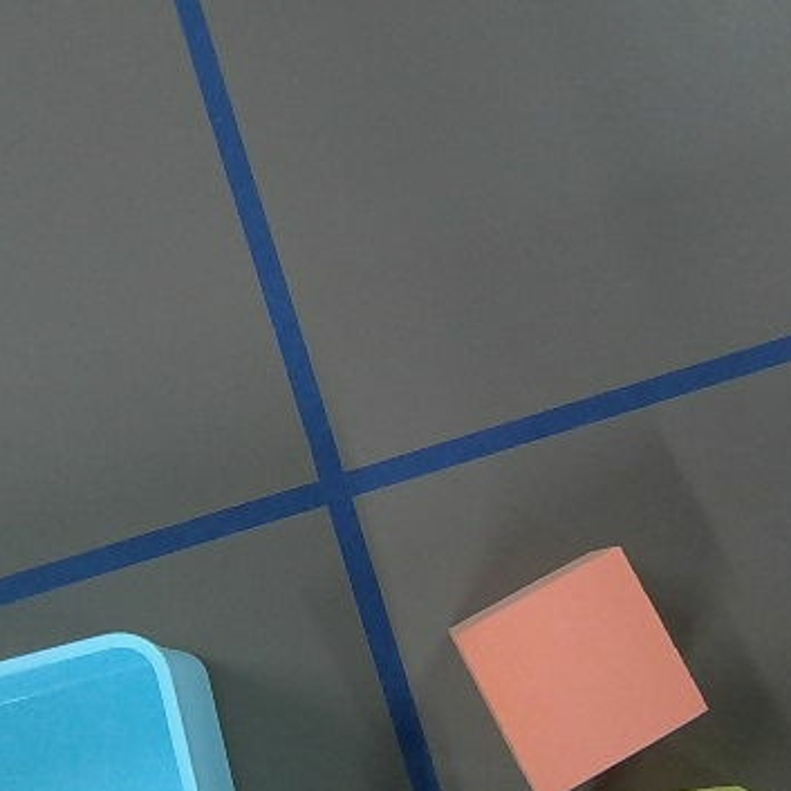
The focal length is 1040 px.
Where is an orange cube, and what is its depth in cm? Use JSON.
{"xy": [574, 662], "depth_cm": 33.7}
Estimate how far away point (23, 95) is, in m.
0.415
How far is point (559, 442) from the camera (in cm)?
40.5
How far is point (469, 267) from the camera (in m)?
0.412
